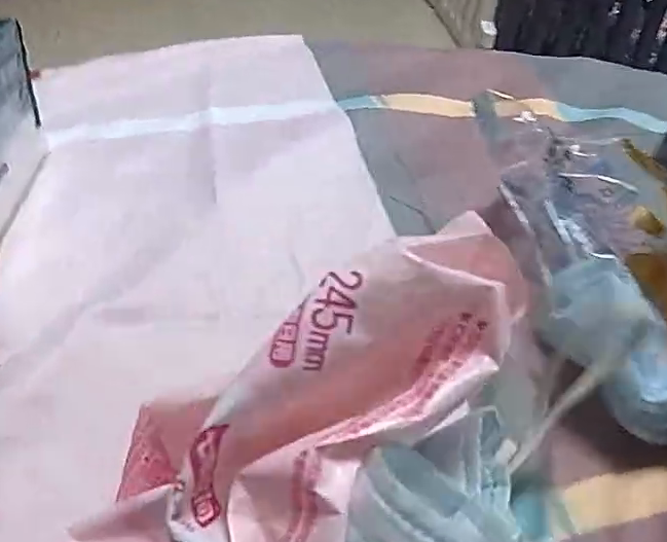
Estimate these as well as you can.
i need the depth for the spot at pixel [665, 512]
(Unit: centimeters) 15.6 centimeters.
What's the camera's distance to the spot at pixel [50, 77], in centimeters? 29.0 centimeters.
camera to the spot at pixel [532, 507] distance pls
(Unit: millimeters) 153 millimeters.
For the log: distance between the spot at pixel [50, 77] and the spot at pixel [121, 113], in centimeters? 6.1 centimeters.
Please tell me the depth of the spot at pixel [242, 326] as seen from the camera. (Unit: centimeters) 18.7 centimeters.
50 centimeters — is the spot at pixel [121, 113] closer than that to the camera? Yes.
